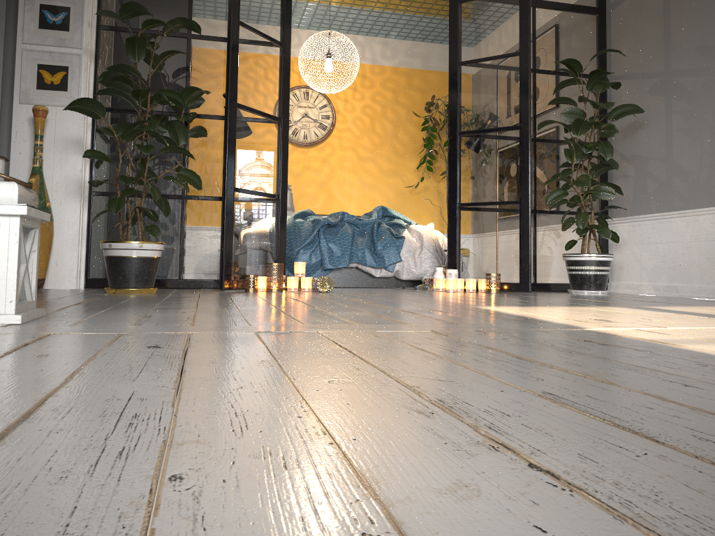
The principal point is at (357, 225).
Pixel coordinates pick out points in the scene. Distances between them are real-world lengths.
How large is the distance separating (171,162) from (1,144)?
1.11 meters

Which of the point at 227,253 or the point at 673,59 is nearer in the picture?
the point at 227,253

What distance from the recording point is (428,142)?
693 cm

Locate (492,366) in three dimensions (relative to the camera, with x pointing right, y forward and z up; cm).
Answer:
(24, 108, -25)

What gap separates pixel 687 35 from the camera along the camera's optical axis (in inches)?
170

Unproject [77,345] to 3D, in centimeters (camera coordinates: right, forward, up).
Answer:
(-57, 127, -25)

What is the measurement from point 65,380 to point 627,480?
0.76 meters

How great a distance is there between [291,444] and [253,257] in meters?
3.62

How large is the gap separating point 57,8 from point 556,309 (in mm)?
3603

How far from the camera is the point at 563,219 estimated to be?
15.5 feet

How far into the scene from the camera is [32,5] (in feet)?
13.1

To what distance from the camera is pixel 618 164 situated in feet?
14.8

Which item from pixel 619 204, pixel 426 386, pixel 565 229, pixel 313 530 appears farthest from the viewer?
pixel 619 204

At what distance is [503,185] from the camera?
4.57m

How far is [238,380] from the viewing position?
91 centimetres

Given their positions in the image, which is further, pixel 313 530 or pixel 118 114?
pixel 118 114

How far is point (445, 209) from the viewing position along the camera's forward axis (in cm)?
761

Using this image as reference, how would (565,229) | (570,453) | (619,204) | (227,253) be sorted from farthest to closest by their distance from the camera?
(619,204), (565,229), (227,253), (570,453)

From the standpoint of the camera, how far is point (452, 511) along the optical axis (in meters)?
0.44

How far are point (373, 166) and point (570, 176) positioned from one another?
9.86 ft

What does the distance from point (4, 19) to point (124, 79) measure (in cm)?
111

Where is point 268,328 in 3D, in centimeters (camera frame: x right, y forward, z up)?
(-24, 166, -28)

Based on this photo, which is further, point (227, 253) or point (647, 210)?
point (647, 210)
